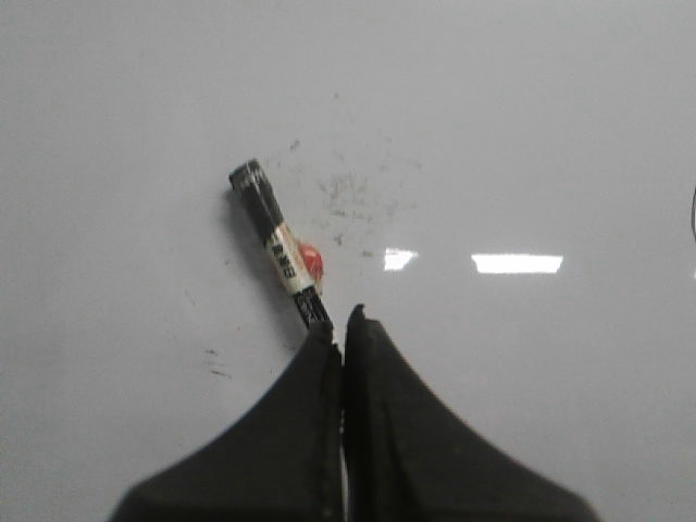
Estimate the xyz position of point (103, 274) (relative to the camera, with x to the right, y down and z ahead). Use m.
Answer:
(-0.150, 0.023, 0.329)

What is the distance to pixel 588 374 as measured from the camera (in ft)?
1.09

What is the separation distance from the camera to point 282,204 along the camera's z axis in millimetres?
335

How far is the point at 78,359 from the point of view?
32.4 cm

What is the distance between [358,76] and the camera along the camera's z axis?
0.34 metres

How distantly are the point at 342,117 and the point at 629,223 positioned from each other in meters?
0.19

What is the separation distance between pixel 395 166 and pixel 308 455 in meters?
0.29

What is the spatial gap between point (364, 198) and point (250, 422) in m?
0.27

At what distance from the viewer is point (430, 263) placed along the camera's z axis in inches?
13.19

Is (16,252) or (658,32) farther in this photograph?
(658,32)

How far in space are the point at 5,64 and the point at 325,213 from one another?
22.3cm

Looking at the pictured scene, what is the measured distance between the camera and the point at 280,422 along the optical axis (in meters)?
0.07

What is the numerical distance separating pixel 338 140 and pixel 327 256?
2.91 inches

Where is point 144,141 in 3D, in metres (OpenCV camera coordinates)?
(-0.129, -0.060, 0.337)

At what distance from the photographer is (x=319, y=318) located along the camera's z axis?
0.30m

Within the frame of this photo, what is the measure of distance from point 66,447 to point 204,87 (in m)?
0.23

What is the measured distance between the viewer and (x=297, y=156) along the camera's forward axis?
0.34 meters

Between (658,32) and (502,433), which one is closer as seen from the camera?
(502,433)

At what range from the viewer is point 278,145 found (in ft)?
1.11

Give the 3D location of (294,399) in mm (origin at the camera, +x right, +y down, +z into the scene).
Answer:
(-8, 25, 82)
